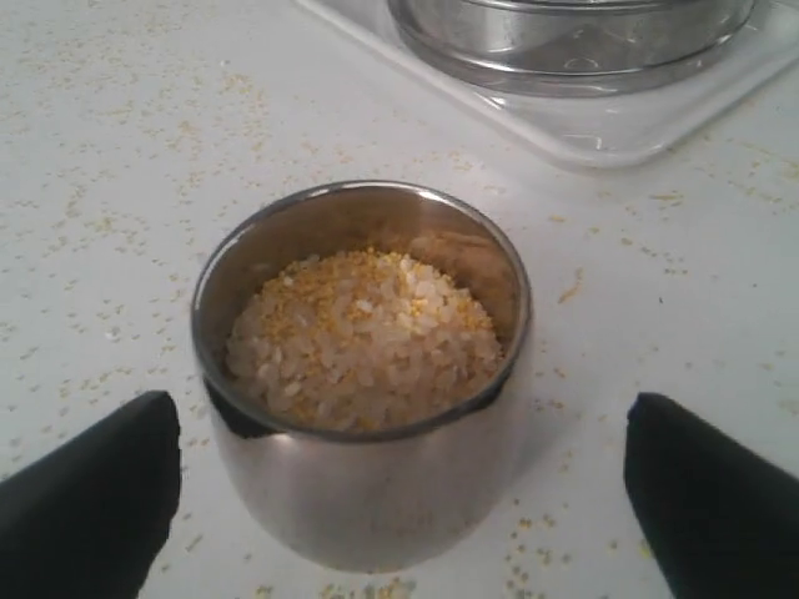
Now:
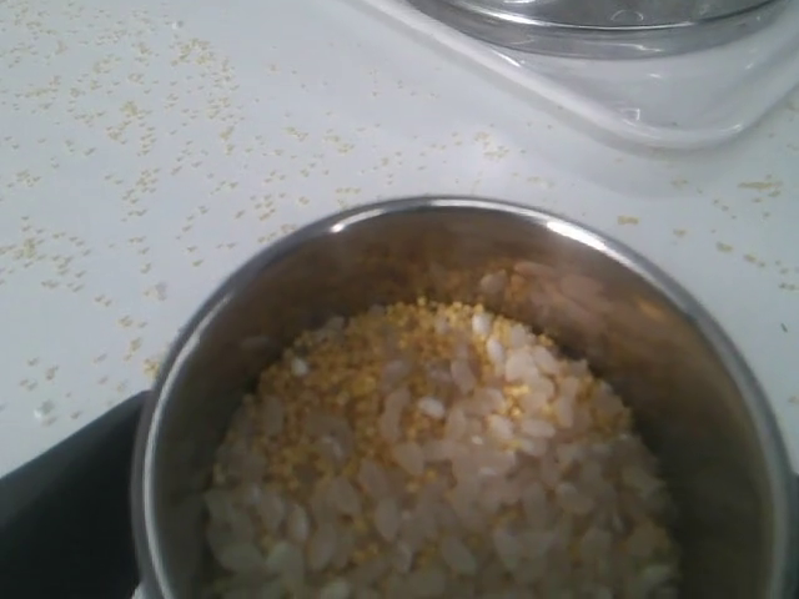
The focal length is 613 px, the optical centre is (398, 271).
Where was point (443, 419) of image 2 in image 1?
[371, 313]
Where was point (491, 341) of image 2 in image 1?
[409, 274]
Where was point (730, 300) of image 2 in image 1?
[625, 281]
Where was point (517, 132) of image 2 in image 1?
[482, 153]
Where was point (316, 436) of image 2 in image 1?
[293, 316]
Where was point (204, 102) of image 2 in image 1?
[240, 123]
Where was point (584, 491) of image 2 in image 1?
[448, 354]
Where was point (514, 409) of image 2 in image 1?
[416, 312]
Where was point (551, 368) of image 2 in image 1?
[445, 292]
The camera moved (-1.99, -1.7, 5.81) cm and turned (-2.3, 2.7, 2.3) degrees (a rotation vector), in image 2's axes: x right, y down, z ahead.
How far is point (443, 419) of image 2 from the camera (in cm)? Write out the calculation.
Same point in image 1: (371, 313)
Lens distortion: small
With the camera's turn undone = (371, 313) rotated by (2.3, -2.7, -2.3) degrees = (343, 290)
Shift in y = 290 - 419 = -129 px
Pixels from centre = 290 - 271 = 19 px
Depth = (focal length * move down - pixels from centre * move ahead) / shift = (613 * (-1.7) - 19 * 5.81) / (-129) = (-1042.1 - 110.39) / (-129) = -1152.49 / (-129) = 8.9 cm
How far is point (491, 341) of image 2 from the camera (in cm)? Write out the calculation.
Same point in image 1: (409, 274)
Lens distortion: small
With the camera's turn undone = (409, 274) rotated by (2.3, -2.7, -2.3) degrees = (380, 250)
Shift in x = 380 - 491 = -111 px
Pixels from centre = 380 - 398 = -18 px
Depth = (focal length * move right - pixels from centre * move ahead) / shift = (613 * (-1.99) - (-18) * 5.81) / (-111) = (-1219.87 - (-104.58)) / (-111) = -1115.29 / (-111) = 10.0 cm
